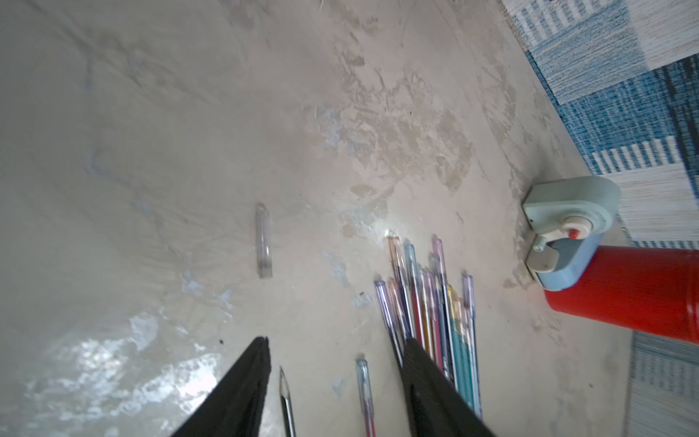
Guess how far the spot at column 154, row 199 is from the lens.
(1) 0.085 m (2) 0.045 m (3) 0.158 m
(3)
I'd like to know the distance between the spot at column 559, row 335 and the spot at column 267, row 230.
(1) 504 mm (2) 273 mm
(1)
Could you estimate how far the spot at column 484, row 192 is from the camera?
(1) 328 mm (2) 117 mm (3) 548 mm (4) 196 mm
(1)
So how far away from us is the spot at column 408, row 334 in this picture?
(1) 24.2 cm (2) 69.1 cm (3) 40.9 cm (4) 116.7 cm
(1)
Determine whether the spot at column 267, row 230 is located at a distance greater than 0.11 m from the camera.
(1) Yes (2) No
(1)
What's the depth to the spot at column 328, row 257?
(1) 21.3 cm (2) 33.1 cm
(1)
